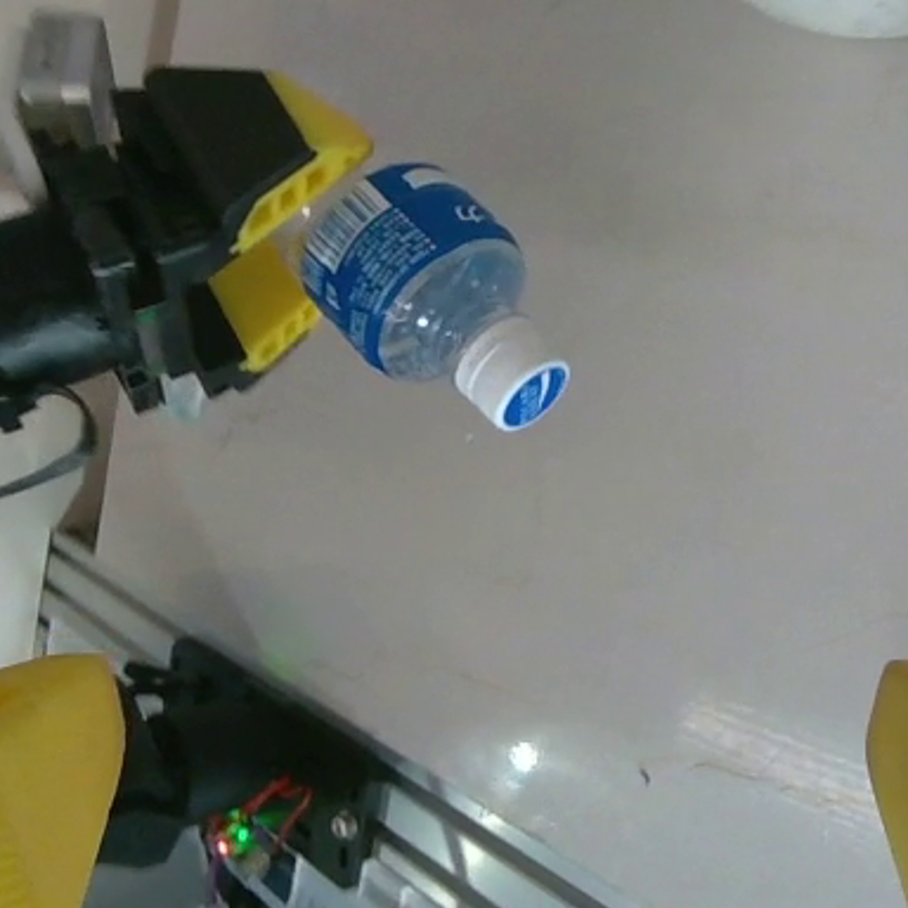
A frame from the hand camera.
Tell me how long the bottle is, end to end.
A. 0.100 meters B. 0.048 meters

A. 0.100 meters

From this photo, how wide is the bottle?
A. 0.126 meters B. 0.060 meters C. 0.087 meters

B. 0.060 meters

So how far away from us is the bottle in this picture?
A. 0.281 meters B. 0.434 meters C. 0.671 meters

A. 0.281 meters

